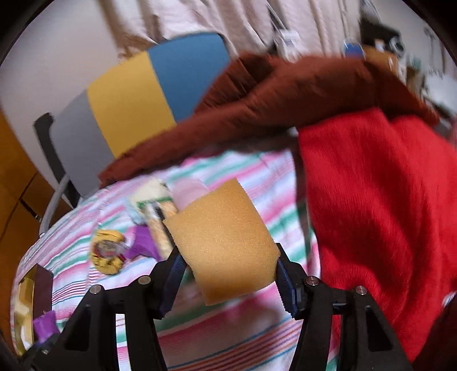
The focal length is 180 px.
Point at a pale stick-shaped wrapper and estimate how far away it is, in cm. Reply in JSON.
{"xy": [160, 228], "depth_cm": 19.1}
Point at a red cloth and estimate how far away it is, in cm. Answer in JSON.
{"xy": [371, 199], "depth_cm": 11.2}
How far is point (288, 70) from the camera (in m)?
0.202
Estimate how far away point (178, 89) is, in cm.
69.4
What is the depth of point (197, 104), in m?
0.378
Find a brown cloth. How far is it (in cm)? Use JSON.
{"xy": [285, 94], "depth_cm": 19.5}
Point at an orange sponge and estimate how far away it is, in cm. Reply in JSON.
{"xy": [225, 243], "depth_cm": 9.5}
